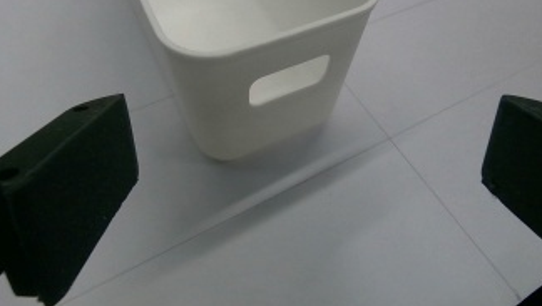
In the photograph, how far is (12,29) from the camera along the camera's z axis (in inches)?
10.38

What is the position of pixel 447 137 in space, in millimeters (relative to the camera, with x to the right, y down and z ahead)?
(112, -10, 225)

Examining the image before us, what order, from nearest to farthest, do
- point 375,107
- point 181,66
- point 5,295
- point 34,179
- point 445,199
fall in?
point 34,179
point 181,66
point 5,295
point 445,199
point 375,107

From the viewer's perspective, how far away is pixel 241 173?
0.690 ft

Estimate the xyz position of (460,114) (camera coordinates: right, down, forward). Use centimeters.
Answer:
(12.6, -2.6, 23.5)

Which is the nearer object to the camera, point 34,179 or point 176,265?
point 34,179

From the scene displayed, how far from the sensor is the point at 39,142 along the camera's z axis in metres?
0.070

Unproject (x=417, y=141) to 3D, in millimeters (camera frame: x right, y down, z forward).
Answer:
(92, -7, 224)

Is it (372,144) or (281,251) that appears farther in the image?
(372,144)

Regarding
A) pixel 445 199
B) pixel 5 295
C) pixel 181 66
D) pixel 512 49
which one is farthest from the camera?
pixel 512 49

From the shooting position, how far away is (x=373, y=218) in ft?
0.650

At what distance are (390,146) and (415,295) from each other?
8.6 cm

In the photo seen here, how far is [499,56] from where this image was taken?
0.262 m

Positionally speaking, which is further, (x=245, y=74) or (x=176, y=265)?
(x=176, y=265)

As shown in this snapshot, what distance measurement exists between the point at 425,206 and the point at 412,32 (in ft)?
0.471

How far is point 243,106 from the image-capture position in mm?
165

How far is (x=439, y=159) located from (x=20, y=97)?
0.264 meters

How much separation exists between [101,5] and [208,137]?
0.171m

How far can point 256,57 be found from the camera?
0.453 ft

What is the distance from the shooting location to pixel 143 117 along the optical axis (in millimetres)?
228

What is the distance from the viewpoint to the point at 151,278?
18.1cm

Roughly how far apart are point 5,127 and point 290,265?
18.6cm

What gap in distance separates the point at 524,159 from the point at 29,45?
0.296m
